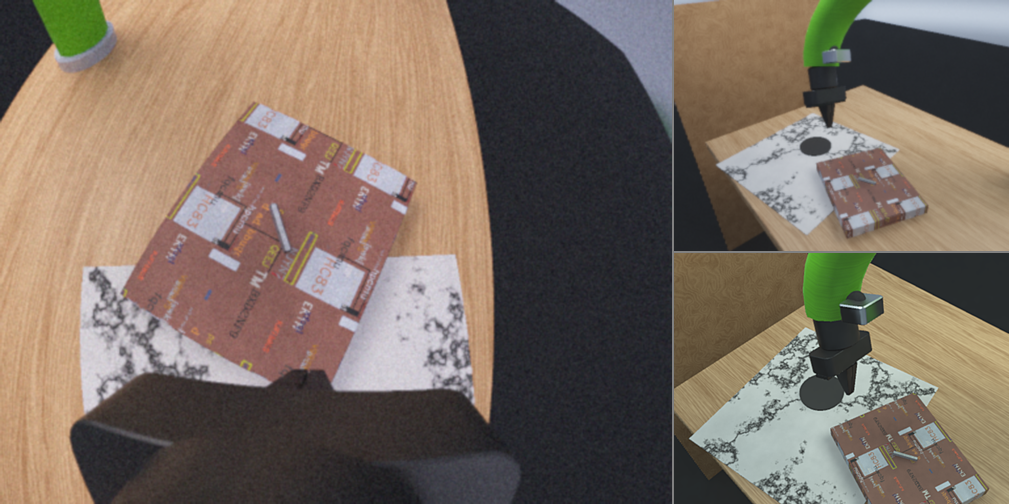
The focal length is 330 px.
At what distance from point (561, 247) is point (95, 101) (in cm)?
181.4

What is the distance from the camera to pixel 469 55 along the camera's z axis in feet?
5.641

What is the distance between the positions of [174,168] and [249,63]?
15.9 centimetres

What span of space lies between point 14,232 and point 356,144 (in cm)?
37.3

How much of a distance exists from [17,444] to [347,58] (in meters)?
0.559

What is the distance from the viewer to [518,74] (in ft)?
5.907

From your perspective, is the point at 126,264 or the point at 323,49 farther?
the point at 323,49

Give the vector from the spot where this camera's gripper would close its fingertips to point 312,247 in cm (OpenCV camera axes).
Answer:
(-0.7, -5.5, 12.3)

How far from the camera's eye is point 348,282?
25.4 cm

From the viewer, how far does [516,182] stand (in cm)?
145.7

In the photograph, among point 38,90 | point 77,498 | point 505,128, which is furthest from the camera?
point 505,128

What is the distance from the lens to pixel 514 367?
1166 millimetres

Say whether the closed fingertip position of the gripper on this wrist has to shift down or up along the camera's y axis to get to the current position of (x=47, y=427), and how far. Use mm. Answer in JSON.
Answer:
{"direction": "down", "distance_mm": 103}

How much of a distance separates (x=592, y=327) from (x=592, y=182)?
963 millimetres

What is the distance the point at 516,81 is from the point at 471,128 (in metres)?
1.973

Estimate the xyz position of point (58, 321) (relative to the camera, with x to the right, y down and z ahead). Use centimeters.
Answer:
(-24.4, 6.2, 21.4)

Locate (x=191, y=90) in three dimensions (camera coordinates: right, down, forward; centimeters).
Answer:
(-15.6, -17.6, 30.7)

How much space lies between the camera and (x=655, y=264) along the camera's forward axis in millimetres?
1642

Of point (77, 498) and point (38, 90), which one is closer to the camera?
point (77, 498)

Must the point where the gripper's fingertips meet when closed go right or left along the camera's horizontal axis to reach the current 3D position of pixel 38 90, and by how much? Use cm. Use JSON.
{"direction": "left", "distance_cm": 37.3}

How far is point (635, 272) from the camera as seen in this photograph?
1.541m

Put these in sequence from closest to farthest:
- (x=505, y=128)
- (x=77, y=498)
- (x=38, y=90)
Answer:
(x=77, y=498), (x=38, y=90), (x=505, y=128)

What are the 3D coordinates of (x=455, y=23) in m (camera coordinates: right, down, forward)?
(0.839, -1.591, 1.829)

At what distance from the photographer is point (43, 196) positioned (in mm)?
240

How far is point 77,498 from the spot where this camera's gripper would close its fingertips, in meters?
0.275

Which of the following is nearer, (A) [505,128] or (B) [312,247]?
(B) [312,247]

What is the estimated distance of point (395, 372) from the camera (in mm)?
263
